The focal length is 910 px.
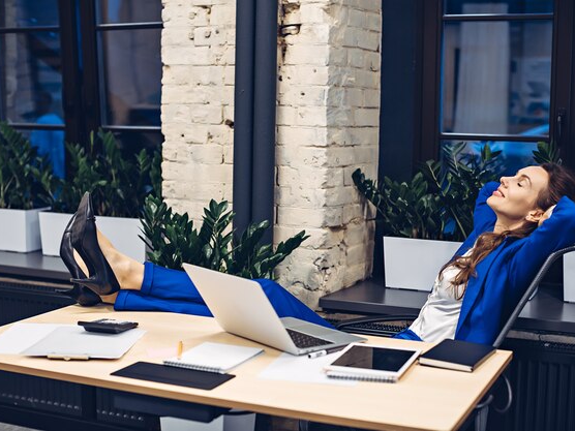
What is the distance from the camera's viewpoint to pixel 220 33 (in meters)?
3.94

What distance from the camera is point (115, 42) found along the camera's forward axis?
4.92 metres

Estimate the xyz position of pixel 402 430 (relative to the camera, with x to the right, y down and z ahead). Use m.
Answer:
(0.24, 0.45, 1.91)

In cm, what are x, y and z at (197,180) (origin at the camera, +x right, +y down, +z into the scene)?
(-41, -16, 406)

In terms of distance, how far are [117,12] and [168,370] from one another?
3.04 m

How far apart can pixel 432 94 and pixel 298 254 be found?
1026 mm

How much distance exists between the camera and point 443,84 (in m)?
4.23

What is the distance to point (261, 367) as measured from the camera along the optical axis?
2360mm

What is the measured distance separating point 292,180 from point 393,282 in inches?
25.7

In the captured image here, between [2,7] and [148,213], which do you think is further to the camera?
[2,7]

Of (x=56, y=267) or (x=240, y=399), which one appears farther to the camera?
(x=56, y=267)

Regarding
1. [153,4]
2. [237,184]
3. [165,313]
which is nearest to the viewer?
[165,313]

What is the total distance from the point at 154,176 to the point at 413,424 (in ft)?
9.04

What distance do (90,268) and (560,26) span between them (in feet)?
7.42

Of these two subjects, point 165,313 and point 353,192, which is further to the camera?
point 353,192

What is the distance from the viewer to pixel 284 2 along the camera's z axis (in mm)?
3809

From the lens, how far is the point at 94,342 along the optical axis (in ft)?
8.42

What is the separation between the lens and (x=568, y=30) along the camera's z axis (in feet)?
13.0

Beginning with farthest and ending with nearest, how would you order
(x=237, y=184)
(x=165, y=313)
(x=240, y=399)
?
1. (x=237, y=184)
2. (x=165, y=313)
3. (x=240, y=399)

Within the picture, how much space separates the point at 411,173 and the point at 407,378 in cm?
209

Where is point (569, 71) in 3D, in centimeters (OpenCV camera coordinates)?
(123, -63, 396)

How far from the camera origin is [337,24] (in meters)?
3.77

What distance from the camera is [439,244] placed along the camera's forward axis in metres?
3.87
